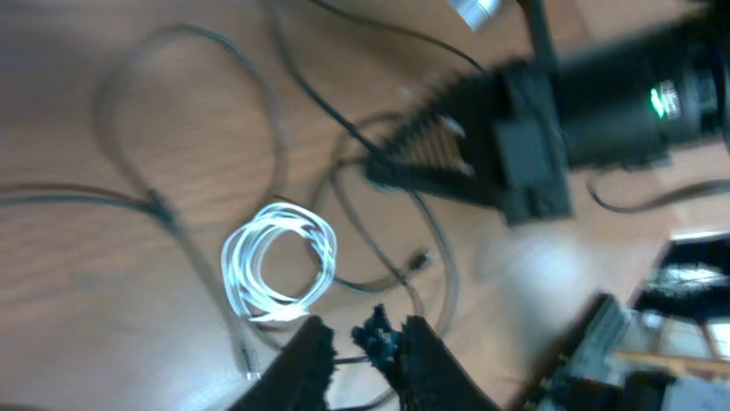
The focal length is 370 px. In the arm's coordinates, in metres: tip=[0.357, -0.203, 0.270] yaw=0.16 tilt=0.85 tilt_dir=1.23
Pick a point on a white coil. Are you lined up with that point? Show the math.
White coil: pixel (282, 217)
Where the gripper would land, going straight down: (216, 313)
Gap right in the picture ~ 0.053 m
Gap up in the picture ~ 0.094 m
Picture right, in the arm's axes = (cos(yaw), sin(yaw)) = (cos(0.16), sin(0.16)) = (0.987, 0.159)
Picture up, in the arm's axes = (-sin(yaw), cos(yaw)) = (-0.159, 0.987)
Move = gap right * picture right + gap up * picture up = 0.053 * (0.987, 0.159) + 0.094 * (-0.159, 0.987) = (0.037, 0.101) m
Target = tip + move = (0.357, -0.203) + (0.037, 0.101) = (0.394, -0.102) m
Distance to move = sqrt(0.037**2 + 0.101**2) = 0.108 m
Lined up (within 0.02 m)? 0.108 >= 0.02, so no
